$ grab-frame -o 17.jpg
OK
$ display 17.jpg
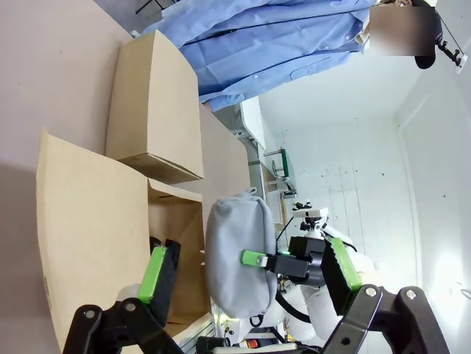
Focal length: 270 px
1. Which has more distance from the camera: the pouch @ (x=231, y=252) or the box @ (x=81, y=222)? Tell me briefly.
The pouch sits farther back.
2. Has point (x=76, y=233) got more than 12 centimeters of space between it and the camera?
Yes
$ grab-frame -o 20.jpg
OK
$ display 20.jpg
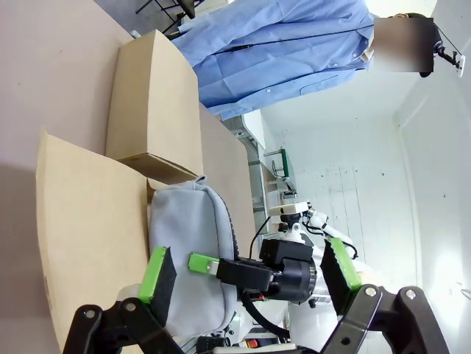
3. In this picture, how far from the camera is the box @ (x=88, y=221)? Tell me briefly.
About 21.3 centimeters.
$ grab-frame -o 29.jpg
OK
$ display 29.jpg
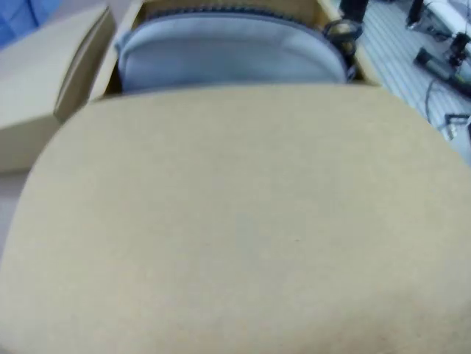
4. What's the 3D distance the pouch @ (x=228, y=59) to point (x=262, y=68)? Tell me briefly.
Looks like 2.8 centimeters.
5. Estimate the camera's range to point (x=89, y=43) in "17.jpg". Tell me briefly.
It's about 35.8 centimeters away.
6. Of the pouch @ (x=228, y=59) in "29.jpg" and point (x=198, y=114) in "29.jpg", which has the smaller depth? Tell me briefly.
Point (x=198, y=114) in "29.jpg" is closer to the camera.
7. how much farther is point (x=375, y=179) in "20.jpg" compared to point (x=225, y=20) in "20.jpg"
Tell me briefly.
By about 261.2 centimeters.
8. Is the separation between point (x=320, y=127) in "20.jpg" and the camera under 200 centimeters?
No
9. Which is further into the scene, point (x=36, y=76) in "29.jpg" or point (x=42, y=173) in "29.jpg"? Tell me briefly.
I'd go with point (x=36, y=76) in "29.jpg".
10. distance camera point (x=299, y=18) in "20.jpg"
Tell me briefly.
Point (x=299, y=18) in "20.jpg" sits about 65.3 centimeters away.
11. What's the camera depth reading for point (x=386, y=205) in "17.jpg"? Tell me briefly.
313.5 centimeters from the camera.
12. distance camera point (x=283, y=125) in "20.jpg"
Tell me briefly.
Estimated at 362.0 centimeters.
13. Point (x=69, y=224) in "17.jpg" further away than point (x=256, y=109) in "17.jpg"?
No
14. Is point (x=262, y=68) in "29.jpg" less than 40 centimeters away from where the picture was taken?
Yes
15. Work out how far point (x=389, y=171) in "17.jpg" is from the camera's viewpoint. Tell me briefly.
It's about 321.6 centimeters away.
